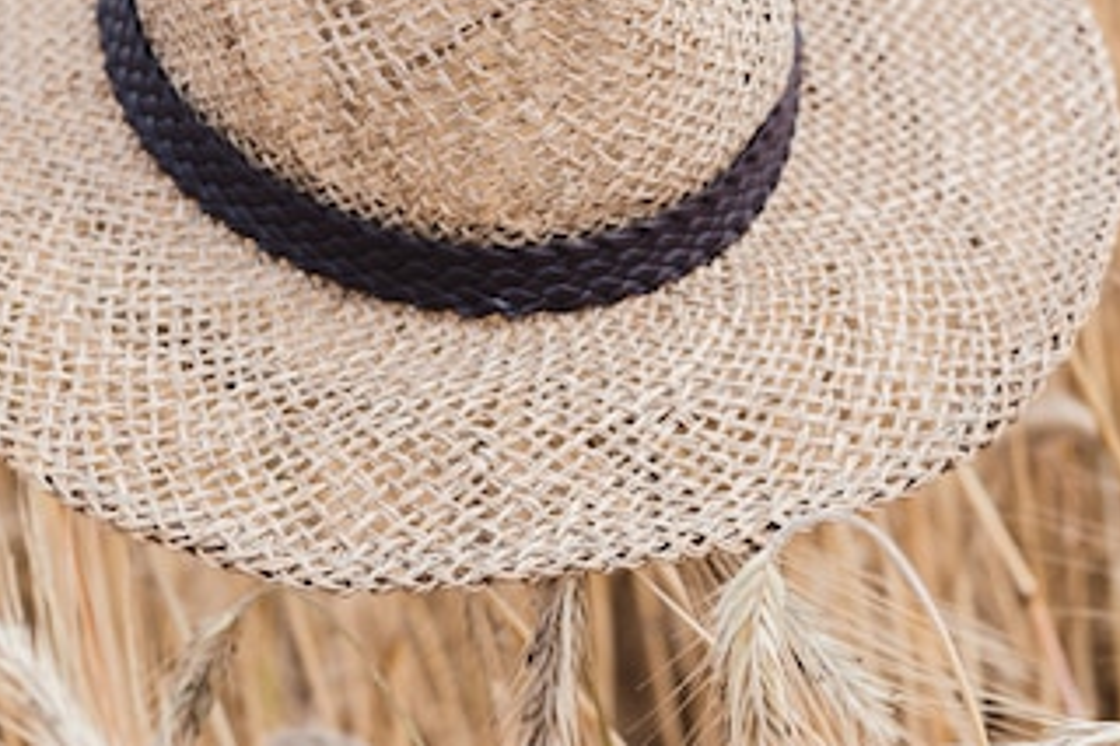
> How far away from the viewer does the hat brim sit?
0.739 m
